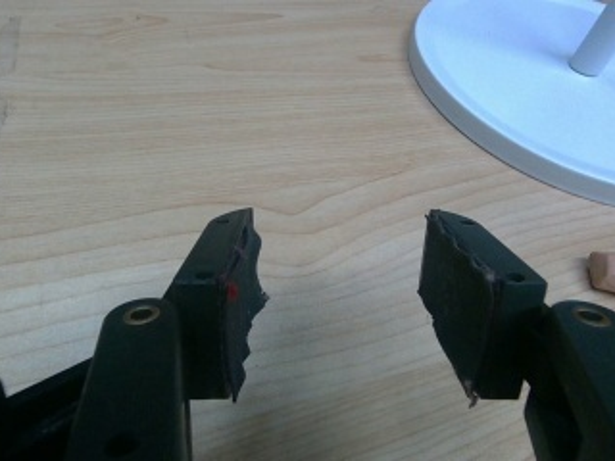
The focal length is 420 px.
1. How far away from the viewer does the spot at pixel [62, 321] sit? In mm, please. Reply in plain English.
Estimated at 139 mm.
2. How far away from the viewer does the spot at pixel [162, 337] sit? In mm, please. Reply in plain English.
Estimated at 66 mm.
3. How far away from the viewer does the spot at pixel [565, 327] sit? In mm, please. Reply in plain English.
Estimated at 67 mm.
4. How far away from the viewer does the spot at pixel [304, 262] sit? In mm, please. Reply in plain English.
Estimated at 164 mm.
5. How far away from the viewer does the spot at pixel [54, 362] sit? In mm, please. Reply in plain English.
Estimated at 131 mm.
